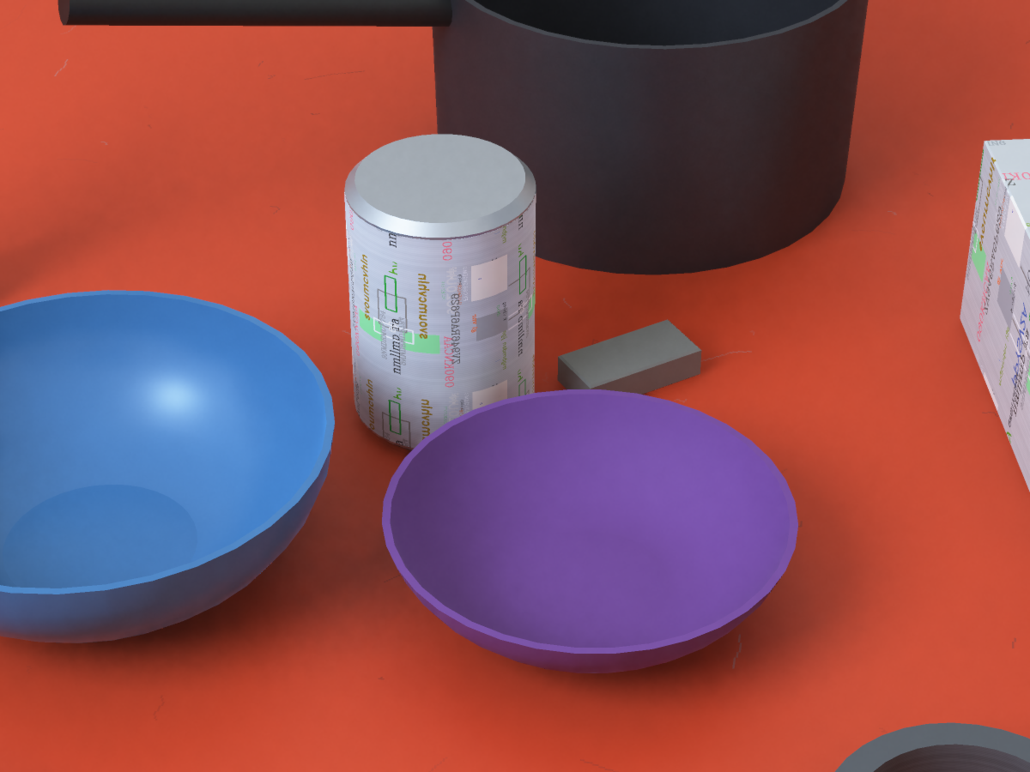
Q1. need distance the can seen at column 439, row 282 to the block seen at column 633, row 361
Tell me briefly.
A1. About 0.117 meters apart.

Q2. How far away does the bowl seen at column 590, row 528 sit from the point where this was shot? Tell me briefly.
A2. 0.911 meters from the camera.

Q3. Estimate the real-world distance between the bowl seen at column 590, row 528 and pixel column 162, row 312. Tell me briefly.
A3. Best guess: 0.191 meters.

Q4. Not the pixel distance, the real one: how far is pixel column 445, row 129 from pixel column 346, row 643? Tell me briefly.
A4. 0.312 meters

Q5. Pixel column 330, row 305 from pixel column 612, row 32, distance? Tell me briefly.
A5. About 0.252 meters apart.

Q6. Give the 3D distance separating pixel column 905, row 551 and pixel column 670, row 244. Answer in a sentence.
A6. They're about 0.208 meters apart.

Q7. What's the distance from my viewpoint to the block seen at column 633, row 361? Answer in a sentence.
A7. The camera is 0.983 meters from the block seen at column 633, row 361.

